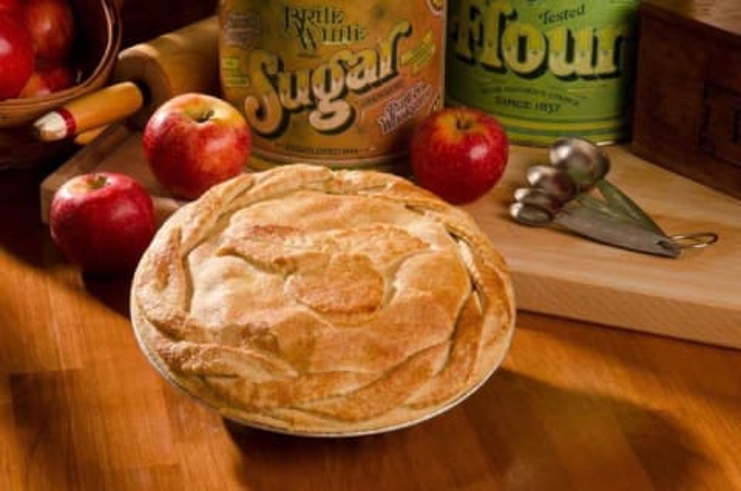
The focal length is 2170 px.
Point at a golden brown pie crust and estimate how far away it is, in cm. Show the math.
Location: (323, 301)
Edges: (131, 292), (511, 311)
Apparent size = √((511 - 131)² + (311 - 292)²) = 380 px
Real size ≈ 23.3 cm
Distance = focal length × real size / apparent size = 2170 × 23.3 / 380 = 133.1 cm
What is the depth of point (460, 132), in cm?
155.6
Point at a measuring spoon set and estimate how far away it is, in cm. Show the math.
Location: (590, 209)
Edges: (527, 172), (706, 246)
Apparent size = √((706 - 527)² + (246 - 172)²) = 194 px
Real size ≈ 13.8 cm
Distance = focal length × real size / apparent size = 2170 × 13.8 / 194 = 154.4 cm
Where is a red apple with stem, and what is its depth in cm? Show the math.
Location: (102, 221)
Edges: (53, 198), (148, 244)
Apparent size = √((148 - 53)² + (244 - 198)²) = 106 px
Real size ≈ 7.3 cm
Distance = focal length × real size / apparent size = 2170 × 7.3 / 106 = 149.4 cm
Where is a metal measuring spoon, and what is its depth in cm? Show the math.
Location: (595, 227)
Edges: (511, 206), (680, 249)
Apparent size = √((680 - 511)² + (249 - 206)²) = 174 px
Real size ≈ 12.1 cm
Distance = focal length × real size / apparent size = 2170 × 12.1 / 174 = 150.9 cm
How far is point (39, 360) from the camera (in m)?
1.429
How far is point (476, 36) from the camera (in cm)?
164.1
